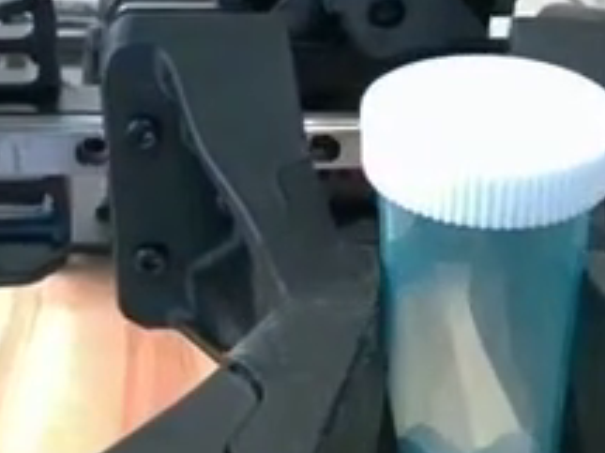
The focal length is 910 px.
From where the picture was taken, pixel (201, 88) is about 6 in away.
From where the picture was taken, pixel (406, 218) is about 4 in away.
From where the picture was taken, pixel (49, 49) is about 7 in away.
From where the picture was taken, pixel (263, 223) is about 5 in away.
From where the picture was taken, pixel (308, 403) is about 3 in away.
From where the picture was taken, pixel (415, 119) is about 4 in away.
